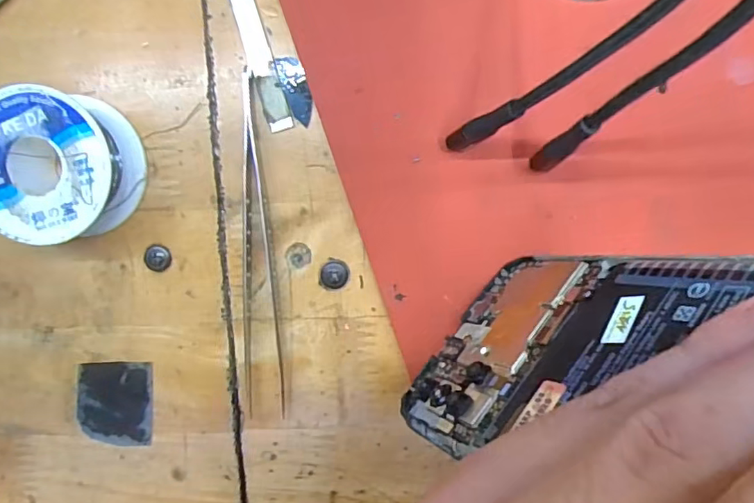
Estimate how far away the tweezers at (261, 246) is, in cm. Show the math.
Opposite edges: (250, 71), (269, 421)
Real size parallel to the image plane ≈ 13.5 cm
Apparent size = √((269 − 250)² + (421 − 71)²) = 351 px
Focal length ≈ 550 px
Depth = focal length × real size ÷ apparent size = 550 × 13.5 ÷ 351 = 21.2 cm
